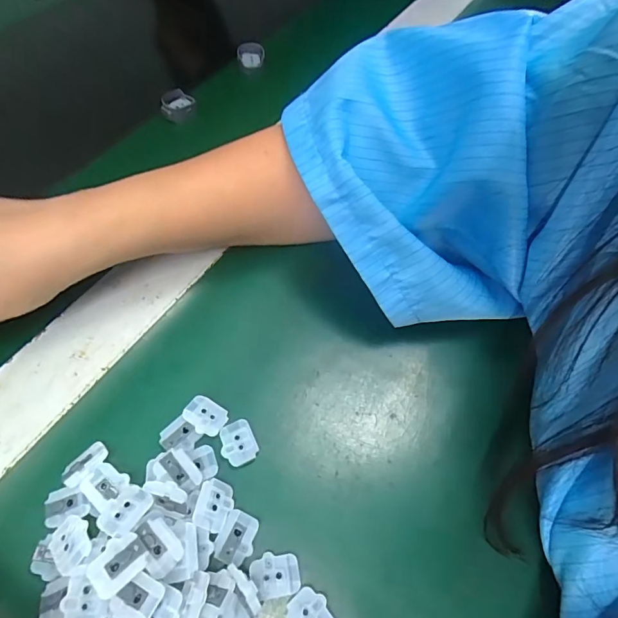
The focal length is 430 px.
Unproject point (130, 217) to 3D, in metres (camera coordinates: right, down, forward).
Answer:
(-0.089, -0.046, 0.213)

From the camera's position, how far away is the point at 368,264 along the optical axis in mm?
221

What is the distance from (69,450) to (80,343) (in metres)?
0.060

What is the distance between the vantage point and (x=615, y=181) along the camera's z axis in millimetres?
169

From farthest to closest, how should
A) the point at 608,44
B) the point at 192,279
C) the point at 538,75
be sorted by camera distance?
1. the point at 192,279
2. the point at 538,75
3. the point at 608,44

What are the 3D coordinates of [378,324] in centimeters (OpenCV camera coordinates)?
(4.3, 1.0, 26.0)

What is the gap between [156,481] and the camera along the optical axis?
0.193 m

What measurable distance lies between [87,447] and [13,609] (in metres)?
0.067

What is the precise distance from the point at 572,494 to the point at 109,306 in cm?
25.0

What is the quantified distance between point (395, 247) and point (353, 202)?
31 mm

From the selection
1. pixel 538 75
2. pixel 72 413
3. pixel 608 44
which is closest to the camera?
pixel 608 44

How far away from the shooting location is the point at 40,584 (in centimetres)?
18.0

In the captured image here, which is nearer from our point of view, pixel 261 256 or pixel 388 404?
pixel 388 404

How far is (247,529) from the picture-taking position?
19.6 centimetres

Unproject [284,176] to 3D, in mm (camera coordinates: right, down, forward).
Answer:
(-13, -73, 234)

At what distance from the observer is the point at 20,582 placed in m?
0.181

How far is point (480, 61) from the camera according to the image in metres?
0.195

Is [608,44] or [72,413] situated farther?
[72,413]

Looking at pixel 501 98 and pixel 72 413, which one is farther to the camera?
pixel 72 413

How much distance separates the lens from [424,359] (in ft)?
0.812

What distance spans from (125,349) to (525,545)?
0.227 metres

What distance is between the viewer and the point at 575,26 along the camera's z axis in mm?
185

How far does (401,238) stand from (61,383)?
197 millimetres
